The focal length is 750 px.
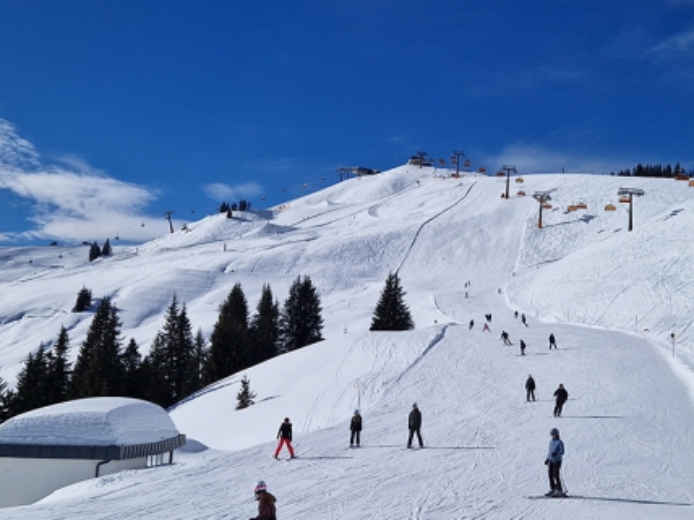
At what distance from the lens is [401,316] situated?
6267 cm

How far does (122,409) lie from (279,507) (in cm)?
1735

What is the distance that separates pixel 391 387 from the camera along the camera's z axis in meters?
32.0

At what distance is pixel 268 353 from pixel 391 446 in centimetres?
4387

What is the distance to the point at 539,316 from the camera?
53964mm

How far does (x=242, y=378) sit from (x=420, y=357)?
13022mm

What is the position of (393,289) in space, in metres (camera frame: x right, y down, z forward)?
(4.14, 2.58, 63.93)

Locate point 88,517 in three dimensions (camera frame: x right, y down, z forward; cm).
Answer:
(-506, 515, 1534)

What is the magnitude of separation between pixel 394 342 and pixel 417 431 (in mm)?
20404

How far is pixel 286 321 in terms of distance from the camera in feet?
233

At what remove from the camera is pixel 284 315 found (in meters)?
73.8

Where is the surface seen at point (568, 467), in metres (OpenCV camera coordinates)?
(5.50, 5.16, 17.74)

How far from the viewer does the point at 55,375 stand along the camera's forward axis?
187ft

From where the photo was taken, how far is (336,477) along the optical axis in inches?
716

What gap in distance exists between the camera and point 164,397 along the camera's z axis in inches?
2466

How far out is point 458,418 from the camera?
2541 cm
